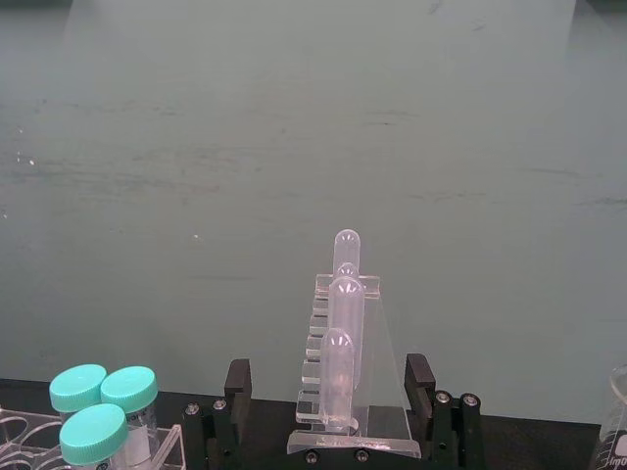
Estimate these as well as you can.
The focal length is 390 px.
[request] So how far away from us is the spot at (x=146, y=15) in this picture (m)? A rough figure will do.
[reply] Seen from the camera, the spot at (x=146, y=15) lies at a depth of 0.63 meters.
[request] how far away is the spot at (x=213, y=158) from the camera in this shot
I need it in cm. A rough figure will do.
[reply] Seen from the camera, the spot at (x=213, y=158) lies at a depth of 70 centimeters.
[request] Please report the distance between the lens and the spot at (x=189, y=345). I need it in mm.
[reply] The spot at (x=189, y=345) sits 834 millimeters from the camera.
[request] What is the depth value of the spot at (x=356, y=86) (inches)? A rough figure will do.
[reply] Looking through the camera, the spot at (x=356, y=86) is about 25 inches away.
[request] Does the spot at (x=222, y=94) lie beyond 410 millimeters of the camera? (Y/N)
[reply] Y
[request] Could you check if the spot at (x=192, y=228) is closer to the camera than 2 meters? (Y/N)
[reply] Y
